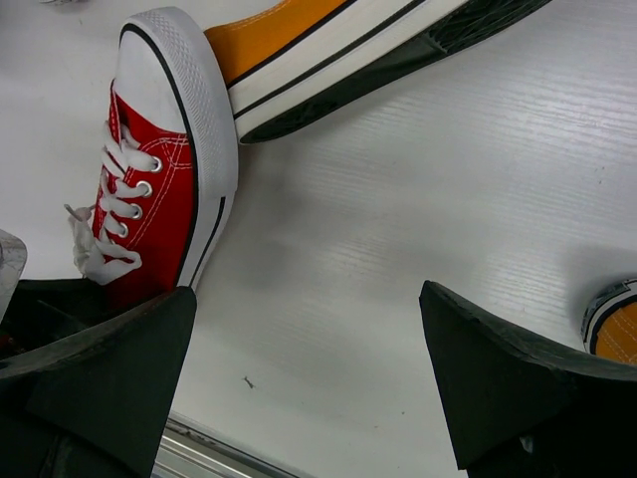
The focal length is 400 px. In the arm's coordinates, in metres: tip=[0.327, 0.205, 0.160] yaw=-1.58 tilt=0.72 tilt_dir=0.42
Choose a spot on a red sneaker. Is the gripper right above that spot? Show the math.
Red sneaker: at (169, 153)
Spot straight below the gripper: (380, 228)
Gap right in the image ≈ -0.094 m
Gap up in the image ≈ 0.052 m
Image right, in the arm's axes = (cos(yaw), sin(yaw)) = (cos(-1.58), sin(-1.58)) = (-0.009, -1.000)
Image up, in the arm's axes = (-sin(yaw), cos(yaw)) = (1.000, -0.009)
Move = gap right · image right + gap up · image up = -0.094 · (-0.009, -1.000) + 0.052 · (1.000, -0.009) = (0.053, 0.094) m
New position = tip + move = (0.327, 0.205) + (0.053, 0.094) = (0.380, 0.299) m
Length of the move = √(0.053² + 0.094²) = 0.108 m
Lined up (within 0.02 m)? 0.108 ≥ 0.02, so no
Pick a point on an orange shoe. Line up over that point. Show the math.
Orange shoe: at (297, 60)
Spot straight below the gripper: (380, 228)
Gap right in the image ≈ -0.025 m
Gap up in the image ≈ 0.095 m
Image right, in the arm's axes = (cos(yaw), sin(yaw)) = (cos(-1.58), sin(-1.58)) = (-0.009, -1.000)
Image up, in the arm's axes = (-sin(yaw), cos(yaw)) = (1.000, -0.009)
Move = gap right · image right + gap up · image up = -0.025 · (-0.009, -1.000) + 0.095 · (1.000, -0.009) = (0.095, 0.024) m
New position = tip + move = (0.327, 0.205) + (0.095, 0.024) = (0.422, 0.229) m
Length of the move = √(0.095² + 0.024²) = 0.098 m
Lined up before moving (within 0.02 m)? 0.098 ≥ 0.02, so no
